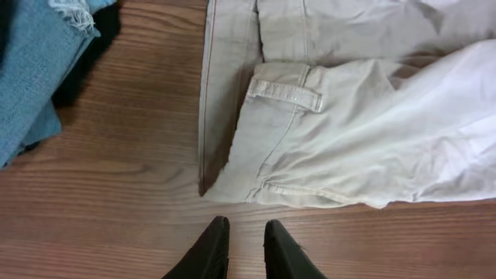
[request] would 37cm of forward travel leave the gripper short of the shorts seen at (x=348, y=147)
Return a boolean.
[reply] false
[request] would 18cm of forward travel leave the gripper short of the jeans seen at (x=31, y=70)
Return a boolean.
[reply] false
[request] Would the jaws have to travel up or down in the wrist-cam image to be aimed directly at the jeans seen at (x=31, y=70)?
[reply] up
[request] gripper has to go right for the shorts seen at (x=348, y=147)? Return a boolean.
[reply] true
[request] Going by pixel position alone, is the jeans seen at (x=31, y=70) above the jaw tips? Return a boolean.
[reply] true
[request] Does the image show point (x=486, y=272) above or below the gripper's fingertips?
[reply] below
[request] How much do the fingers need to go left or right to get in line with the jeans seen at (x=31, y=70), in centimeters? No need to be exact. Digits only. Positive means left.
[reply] 15
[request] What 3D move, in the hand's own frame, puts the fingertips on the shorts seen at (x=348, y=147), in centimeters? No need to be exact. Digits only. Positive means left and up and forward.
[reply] -10, -4, 15
